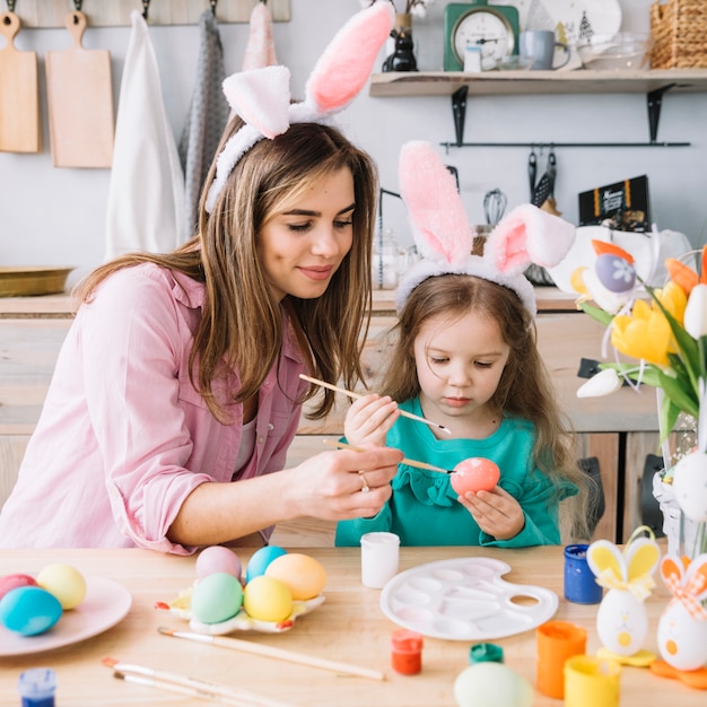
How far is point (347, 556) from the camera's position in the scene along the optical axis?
1.17 metres

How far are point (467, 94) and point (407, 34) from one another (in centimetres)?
31

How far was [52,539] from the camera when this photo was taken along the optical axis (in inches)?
53.9

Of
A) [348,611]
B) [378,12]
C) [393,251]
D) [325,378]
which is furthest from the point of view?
[393,251]

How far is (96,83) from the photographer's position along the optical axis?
9.37ft

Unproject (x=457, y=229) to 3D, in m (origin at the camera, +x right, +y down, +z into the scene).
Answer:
(0.19, -0.23, 1.51)

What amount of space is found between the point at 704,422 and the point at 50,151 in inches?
106

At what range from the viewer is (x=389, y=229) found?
2869 mm

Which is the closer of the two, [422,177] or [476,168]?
[422,177]

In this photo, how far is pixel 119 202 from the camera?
9.00 feet

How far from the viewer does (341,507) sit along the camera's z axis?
108 centimetres

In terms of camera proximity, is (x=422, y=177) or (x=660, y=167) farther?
(x=660, y=167)

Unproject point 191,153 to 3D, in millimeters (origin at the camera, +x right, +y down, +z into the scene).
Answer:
(-533, -659, 2719)

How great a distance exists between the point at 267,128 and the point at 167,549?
650mm

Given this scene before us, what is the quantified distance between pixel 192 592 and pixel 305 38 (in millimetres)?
2345

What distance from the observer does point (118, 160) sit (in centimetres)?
275

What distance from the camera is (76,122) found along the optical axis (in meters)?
2.88

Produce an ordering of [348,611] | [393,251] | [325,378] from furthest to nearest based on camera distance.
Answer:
[393,251]
[325,378]
[348,611]

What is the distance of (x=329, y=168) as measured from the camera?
134 centimetres

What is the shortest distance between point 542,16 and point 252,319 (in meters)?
1.99

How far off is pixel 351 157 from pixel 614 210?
1620mm

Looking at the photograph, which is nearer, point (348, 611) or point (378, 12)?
point (348, 611)

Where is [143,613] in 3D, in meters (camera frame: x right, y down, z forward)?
(-0.24, 0.30, 0.96)
